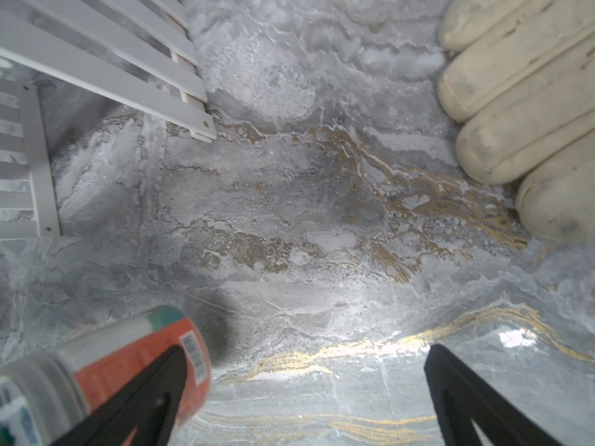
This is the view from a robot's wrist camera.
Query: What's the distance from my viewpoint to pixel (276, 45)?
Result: 0.210m from the camera.
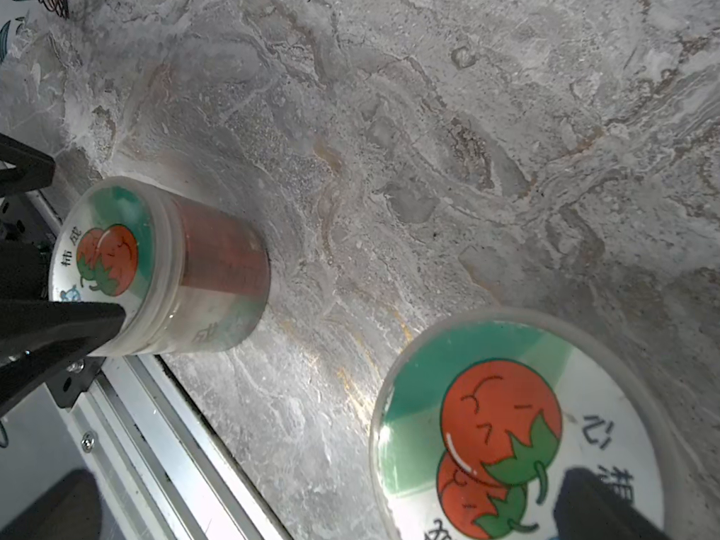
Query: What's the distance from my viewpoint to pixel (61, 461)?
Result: 0.340m from the camera.
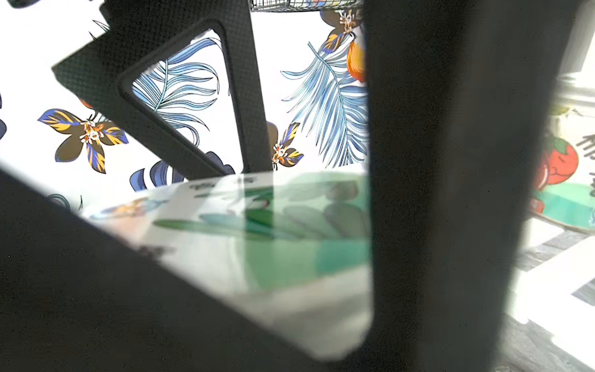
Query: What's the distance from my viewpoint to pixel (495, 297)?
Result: 0.038m from the camera.
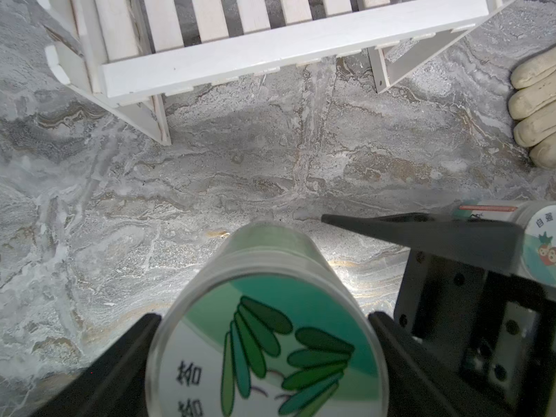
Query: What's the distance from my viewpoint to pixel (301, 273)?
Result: 0.084m from the camera.
